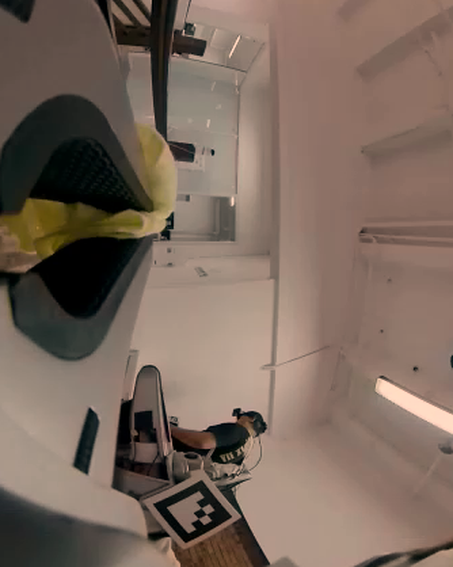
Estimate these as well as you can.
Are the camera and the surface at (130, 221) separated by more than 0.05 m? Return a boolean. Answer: True
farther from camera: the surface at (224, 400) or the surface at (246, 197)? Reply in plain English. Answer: Of the surface at (224, 400) and the surface at (246, 197), the camera is farther from the surface at (246, 197).
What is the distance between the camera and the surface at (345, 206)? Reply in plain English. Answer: The picture puts the surface at (345, 206) at a depth of 2.25 m.
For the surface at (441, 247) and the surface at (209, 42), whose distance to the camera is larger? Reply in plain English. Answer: Ranking the surface at (441, 247) and the surface at (209, 42) by depth, the farther comes out as the surface at (209, 42).
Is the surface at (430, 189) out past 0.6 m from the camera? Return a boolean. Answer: True
